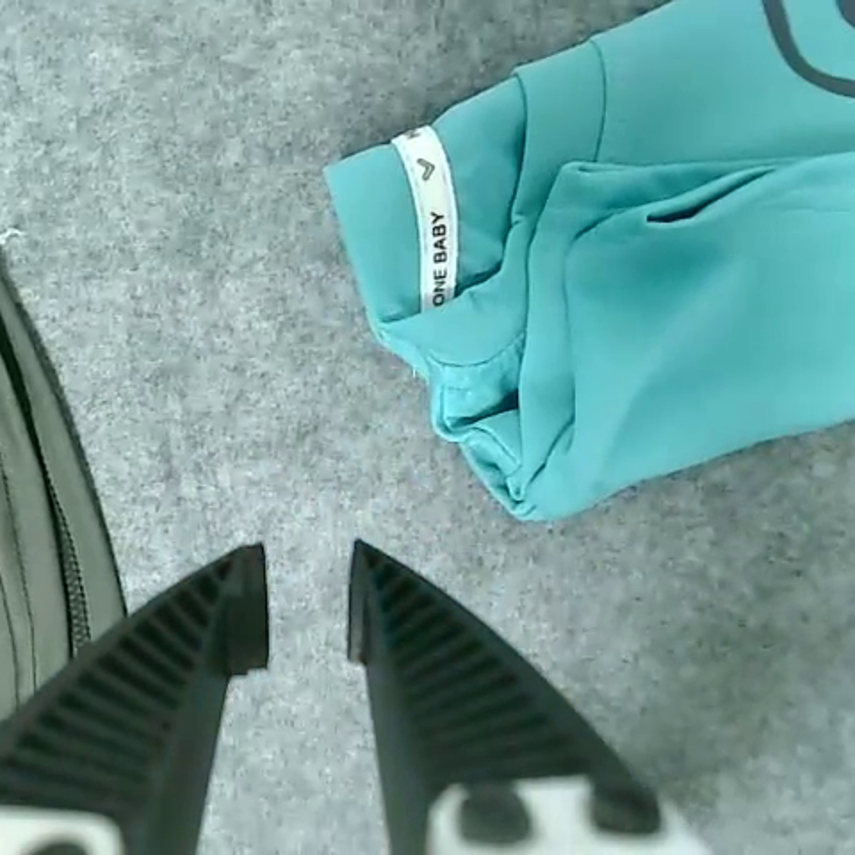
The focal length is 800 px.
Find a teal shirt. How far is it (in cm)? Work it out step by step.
Pixel: (668, 307)
Endpoints: (586, 42), (724, 452)
Apparent size = sqrt((724 - 586)**2 + (452 - 42)**2) = 433 px
Physical size ~ 11.1 cm
Distance = focal length * physical size / apparent size = 800 * 11.1 / 433 = 20.5 cm
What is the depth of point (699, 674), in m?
0.245
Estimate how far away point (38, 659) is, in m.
0.252
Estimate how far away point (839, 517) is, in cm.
23.4
